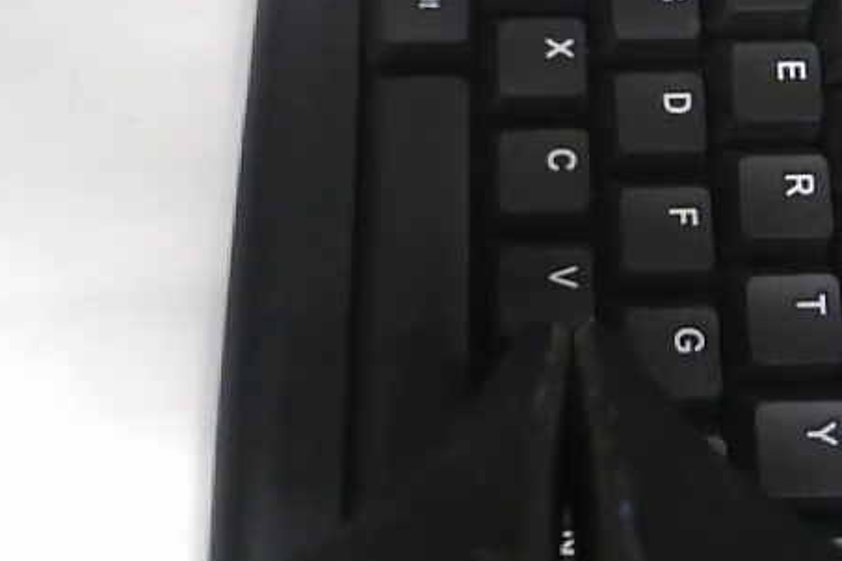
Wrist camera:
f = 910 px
Input: What is the lateral distance, with direction, from the gripper tips to the keyboard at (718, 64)?
1. 0.025 m right
2. 0.025 m left
Output: 1.
Input: Looking through the gripper camera, what's the vertical distance between the gripper's aim line and the keyboard?
1. 0.039 m up
2. 0.039 m down
Output: 1.
Input: How far ahead, along the approach direction, is the keyboard from the gripper fingers?
1. 0.089 m
2. 0.024 m
3. 0.012 m
4. 0.046 m
Output: 4.
